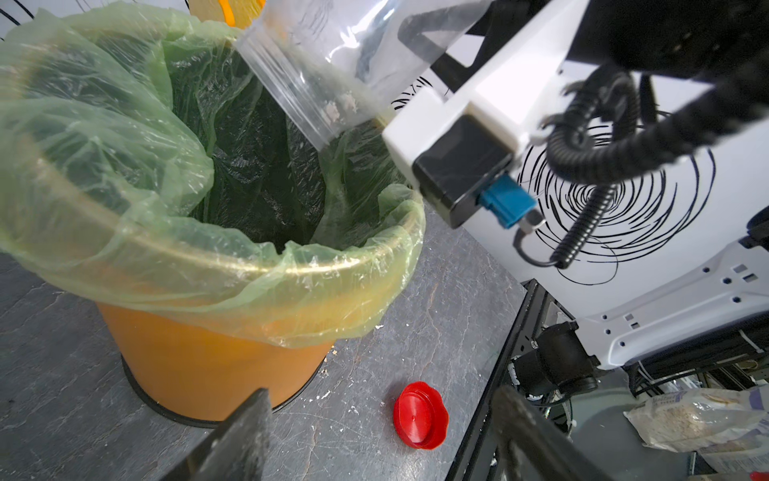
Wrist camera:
If a wipe transition reveals the image starting from the left edge, is the gripper revealed after or before the red lid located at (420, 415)?

before

Which side of the image is free of the green bag located at (228, 233), left or right?

right

Which half of the photo should I crop off to keep the part of the orange bucket located at (198, 369), left or right?

right

To grab the red lid, should the gripper head right or left in the camera's view?

right

Does hugging the right side of the frame give less or more clearance from the green bag located at (228, 233) than hugging the left side?

more

